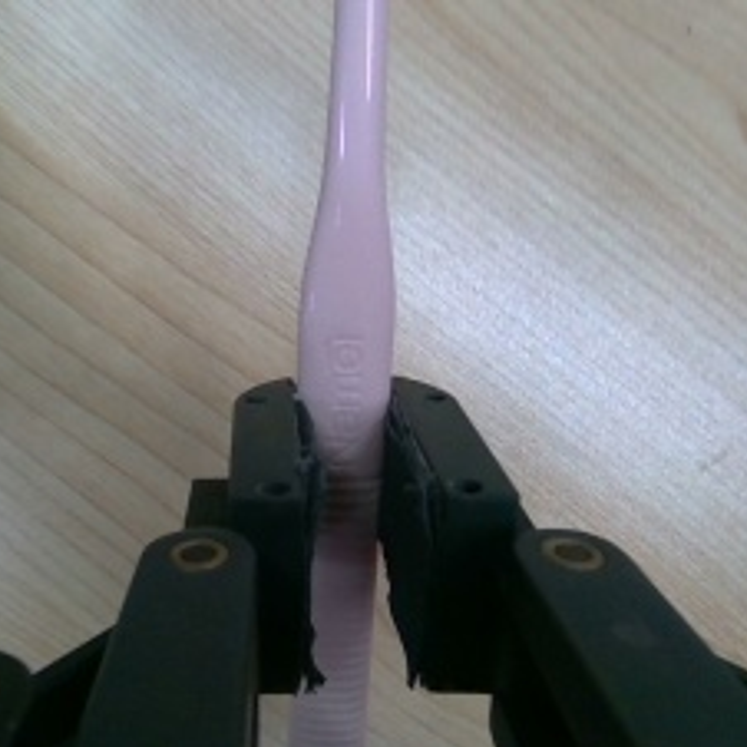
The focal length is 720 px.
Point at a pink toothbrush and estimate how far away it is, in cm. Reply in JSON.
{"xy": [348, 279], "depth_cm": 9.3}
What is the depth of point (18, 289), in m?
0.17
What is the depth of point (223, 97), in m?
0.17
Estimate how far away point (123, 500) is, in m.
0.17
